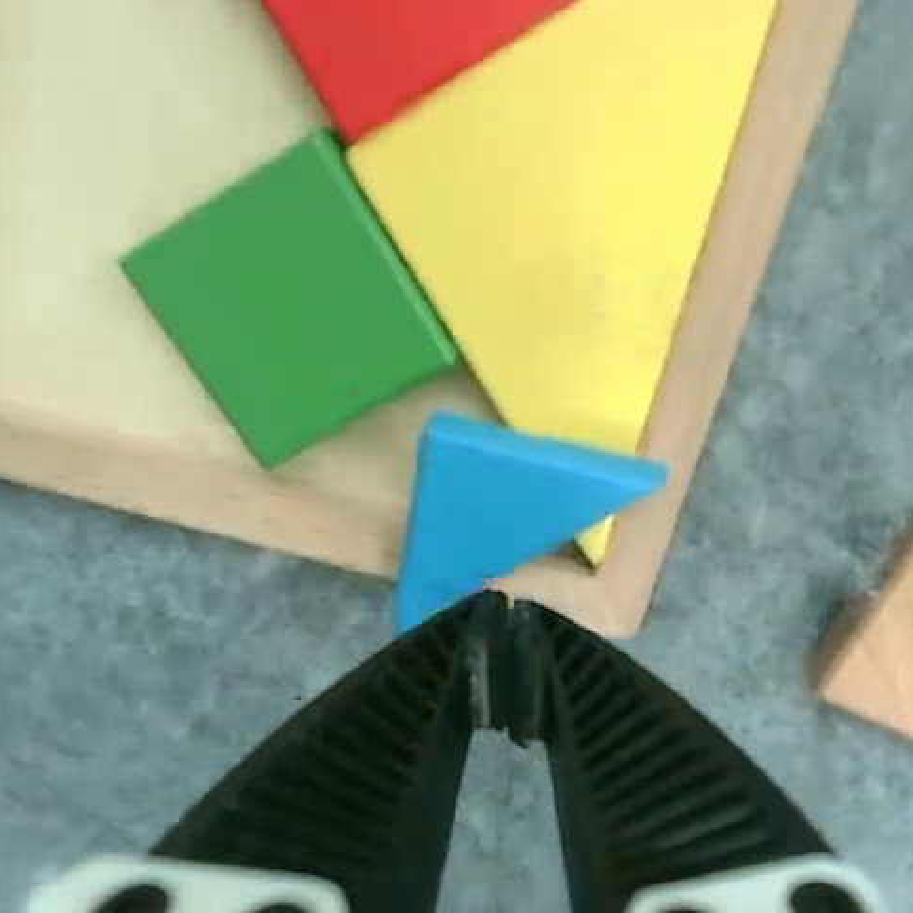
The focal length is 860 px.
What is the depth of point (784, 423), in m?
0.13
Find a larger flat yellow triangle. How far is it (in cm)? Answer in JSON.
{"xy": [563, 191], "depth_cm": 11.5}
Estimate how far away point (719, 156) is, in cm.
11.4
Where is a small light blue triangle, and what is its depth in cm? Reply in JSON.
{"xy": [495, 505], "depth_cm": 12.4}
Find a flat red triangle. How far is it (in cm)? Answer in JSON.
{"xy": [404, 50], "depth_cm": 10.9}
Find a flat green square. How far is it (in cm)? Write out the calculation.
Location: (286, 295)
Opposite edges: (222, 192), (356, 415)
Span in the image = √((356 − 222)² + (415 − 192)²) = 260 px
Actual span ≈ 3.5 cm
Depth = focal length × actual span ÷ span in the image = 860 × 3.5 ÷ 260 = 11.6 cm
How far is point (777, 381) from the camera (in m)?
0.13
